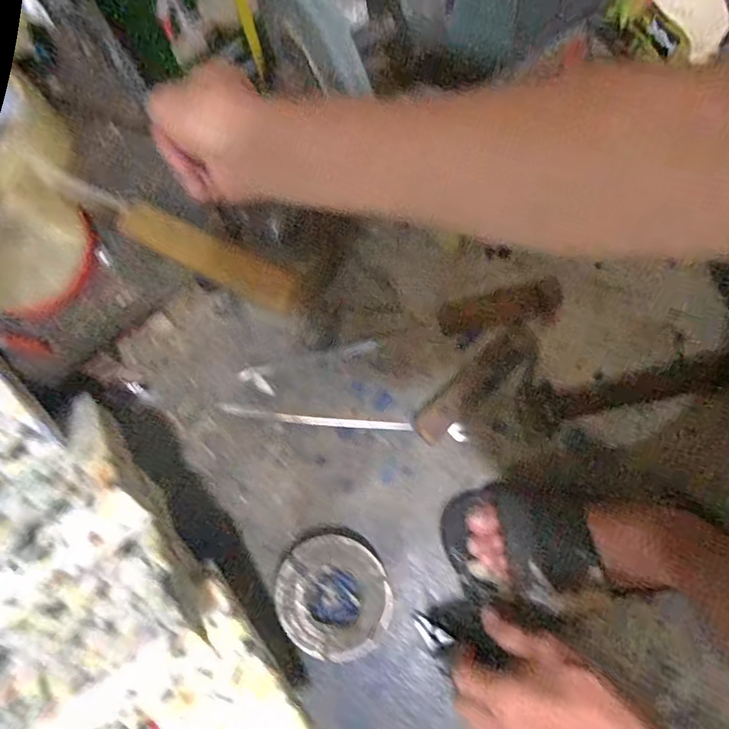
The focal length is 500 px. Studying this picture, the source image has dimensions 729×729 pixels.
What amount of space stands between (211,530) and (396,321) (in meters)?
0.31

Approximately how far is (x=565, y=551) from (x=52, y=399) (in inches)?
19.12

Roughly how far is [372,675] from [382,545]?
0.12 m

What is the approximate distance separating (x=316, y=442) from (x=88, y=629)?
10.91 inches

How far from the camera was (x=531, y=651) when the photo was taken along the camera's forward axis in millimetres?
398

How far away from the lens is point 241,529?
535 millimetres

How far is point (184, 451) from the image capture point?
551 mm

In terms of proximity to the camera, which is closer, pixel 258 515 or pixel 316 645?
pixel 316 645

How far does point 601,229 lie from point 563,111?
5.7cm

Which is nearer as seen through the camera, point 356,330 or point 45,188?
point 45,188

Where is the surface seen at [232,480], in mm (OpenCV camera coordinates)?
(-144, 127, 544)

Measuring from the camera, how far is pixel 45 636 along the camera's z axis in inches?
12.53

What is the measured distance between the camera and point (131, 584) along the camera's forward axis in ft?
1.08

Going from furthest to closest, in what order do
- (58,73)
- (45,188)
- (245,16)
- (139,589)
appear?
1. (245,16)
2. (58,73)
3. (45,188)
4. (139,589)

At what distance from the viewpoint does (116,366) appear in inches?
22.56

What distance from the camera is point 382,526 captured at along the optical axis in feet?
1.75

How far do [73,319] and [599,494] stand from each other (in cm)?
51.6

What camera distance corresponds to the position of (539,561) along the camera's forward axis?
1.559 ft

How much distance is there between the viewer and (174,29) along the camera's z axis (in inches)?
19.66

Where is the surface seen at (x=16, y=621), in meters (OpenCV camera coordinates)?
(-0.231, 0.170, 0.330)

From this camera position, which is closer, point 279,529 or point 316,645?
point 316,645

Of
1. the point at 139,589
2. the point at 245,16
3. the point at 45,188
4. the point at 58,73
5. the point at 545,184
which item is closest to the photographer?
the point at 545,184

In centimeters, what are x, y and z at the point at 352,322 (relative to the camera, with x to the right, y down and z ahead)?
(-1.4, -4.9, 57.9)
